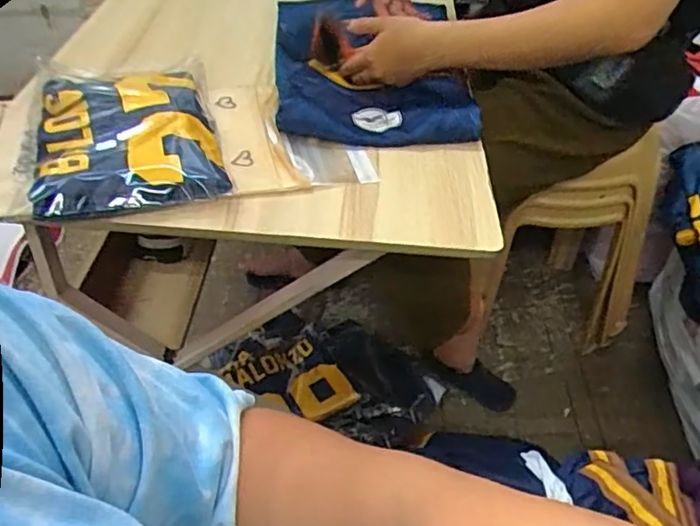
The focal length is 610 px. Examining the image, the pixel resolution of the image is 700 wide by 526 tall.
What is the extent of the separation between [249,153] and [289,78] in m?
0.170

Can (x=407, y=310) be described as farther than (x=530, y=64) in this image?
Yes

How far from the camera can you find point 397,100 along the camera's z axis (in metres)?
0.781

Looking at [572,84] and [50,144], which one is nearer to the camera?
[50,144]

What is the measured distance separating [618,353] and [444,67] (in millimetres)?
834

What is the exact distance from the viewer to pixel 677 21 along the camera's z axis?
0.754 meters

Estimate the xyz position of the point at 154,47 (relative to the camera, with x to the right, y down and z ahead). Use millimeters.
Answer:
(-423, -465, 1311)

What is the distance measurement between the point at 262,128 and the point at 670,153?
0.823 m

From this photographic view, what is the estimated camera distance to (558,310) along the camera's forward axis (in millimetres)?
1414

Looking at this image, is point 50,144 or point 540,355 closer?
point 50,144

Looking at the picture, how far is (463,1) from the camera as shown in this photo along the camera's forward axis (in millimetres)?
1428

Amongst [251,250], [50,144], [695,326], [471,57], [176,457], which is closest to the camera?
[176,457]

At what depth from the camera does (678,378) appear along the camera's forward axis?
43.13 inches

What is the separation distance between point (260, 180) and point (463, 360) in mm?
720

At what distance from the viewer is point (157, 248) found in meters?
1.010

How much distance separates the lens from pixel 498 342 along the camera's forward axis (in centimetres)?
133.3

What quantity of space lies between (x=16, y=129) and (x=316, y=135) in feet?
1.144

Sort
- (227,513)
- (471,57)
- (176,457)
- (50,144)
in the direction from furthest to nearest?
1. (471,57)
2. (50,144)
3. (227,513)
4. (176,457)

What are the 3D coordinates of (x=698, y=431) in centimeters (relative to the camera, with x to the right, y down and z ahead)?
(61.2, 29.5, 106.3)

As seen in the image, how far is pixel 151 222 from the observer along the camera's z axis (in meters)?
0.612

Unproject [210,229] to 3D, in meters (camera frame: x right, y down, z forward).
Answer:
(-0.142, -0.034, 0.615)

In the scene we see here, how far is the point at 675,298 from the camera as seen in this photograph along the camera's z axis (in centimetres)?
108.6

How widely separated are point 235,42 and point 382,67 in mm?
546
